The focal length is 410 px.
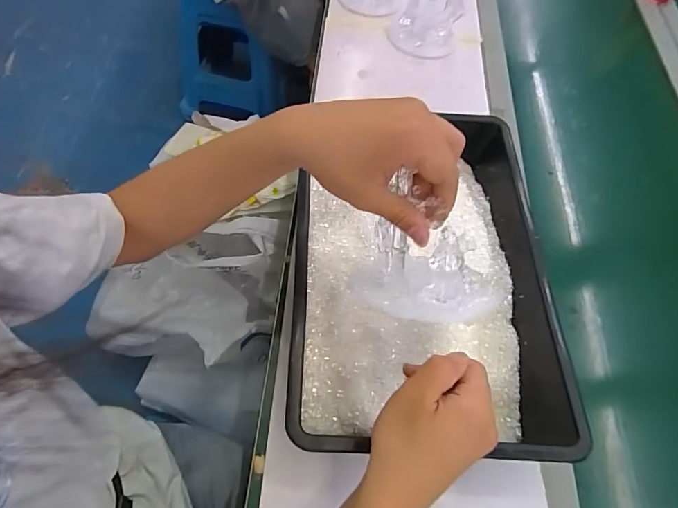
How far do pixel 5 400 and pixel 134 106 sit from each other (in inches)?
68.72

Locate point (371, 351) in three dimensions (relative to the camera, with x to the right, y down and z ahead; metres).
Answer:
(0.034, 0.107, 0.452)

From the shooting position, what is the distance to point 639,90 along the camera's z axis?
88.5 centimetres

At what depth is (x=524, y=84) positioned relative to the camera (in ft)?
2.665

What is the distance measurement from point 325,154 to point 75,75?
6.589 feet

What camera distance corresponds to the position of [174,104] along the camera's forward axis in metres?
1.601

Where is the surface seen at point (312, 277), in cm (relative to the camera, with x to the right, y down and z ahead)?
(-3.1, 2.6, 46.2)

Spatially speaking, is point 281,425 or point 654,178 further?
point 654,178

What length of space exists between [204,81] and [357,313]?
131.5cm

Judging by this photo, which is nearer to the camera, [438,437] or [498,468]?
[438,437]

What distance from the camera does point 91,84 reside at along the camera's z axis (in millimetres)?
1758

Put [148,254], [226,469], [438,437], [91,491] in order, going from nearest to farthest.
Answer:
[438,437] < [91,491] < [148,254] < [226,469]

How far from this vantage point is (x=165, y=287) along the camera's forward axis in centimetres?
96.7

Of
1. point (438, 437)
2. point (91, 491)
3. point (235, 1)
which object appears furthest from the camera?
point (235, 1)

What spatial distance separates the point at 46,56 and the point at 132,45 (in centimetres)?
39.6

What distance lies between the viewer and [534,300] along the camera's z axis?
0.491 metres

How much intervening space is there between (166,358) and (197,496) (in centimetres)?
59.4

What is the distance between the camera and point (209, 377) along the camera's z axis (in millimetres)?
998

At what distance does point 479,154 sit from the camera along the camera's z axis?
0.616 metres

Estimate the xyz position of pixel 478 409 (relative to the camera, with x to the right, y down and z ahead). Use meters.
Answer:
(0.098, 0.110, 0.301)

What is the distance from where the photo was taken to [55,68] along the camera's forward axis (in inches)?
68.13

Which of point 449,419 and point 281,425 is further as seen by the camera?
point 281,425

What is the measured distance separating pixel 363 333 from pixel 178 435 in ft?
1.017
